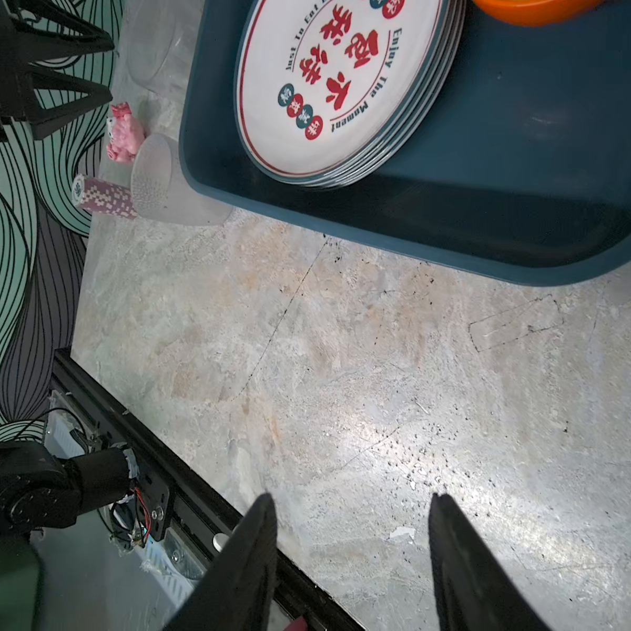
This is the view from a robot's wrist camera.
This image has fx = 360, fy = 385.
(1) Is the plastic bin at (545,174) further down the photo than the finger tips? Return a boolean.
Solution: False.
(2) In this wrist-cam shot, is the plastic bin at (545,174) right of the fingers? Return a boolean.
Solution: True
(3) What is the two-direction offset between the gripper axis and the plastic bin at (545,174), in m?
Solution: Right 0.121 m; up 0.060 m.
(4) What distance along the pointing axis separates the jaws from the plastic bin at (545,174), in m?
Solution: Approximately 0.165 m.
